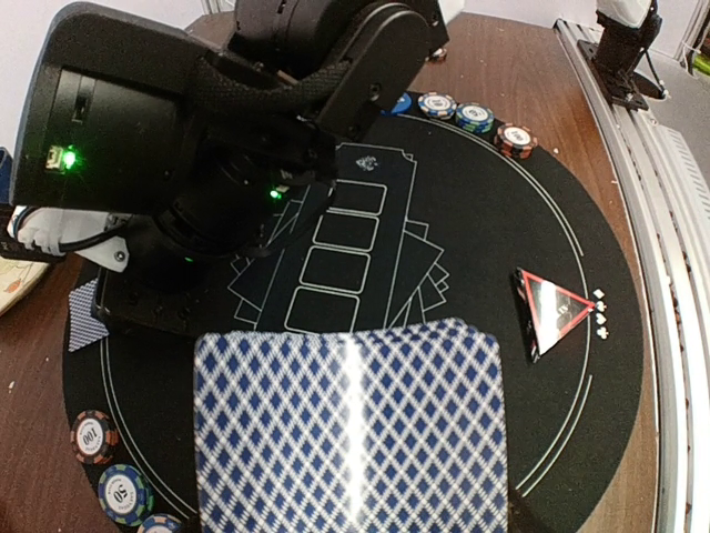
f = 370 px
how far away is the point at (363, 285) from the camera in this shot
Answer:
About 26.0 cm
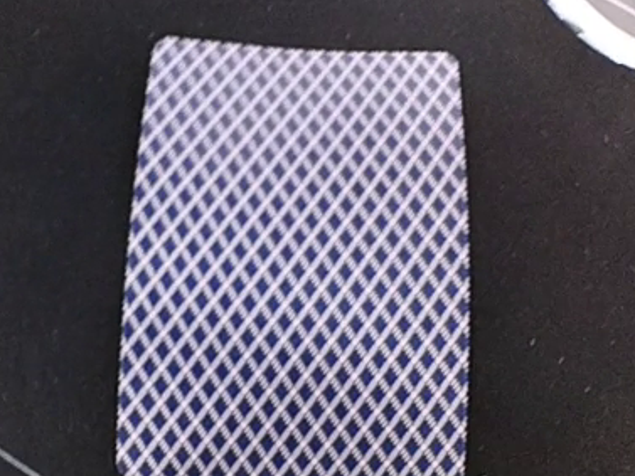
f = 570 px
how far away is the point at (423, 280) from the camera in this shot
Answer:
About 10.4 cm
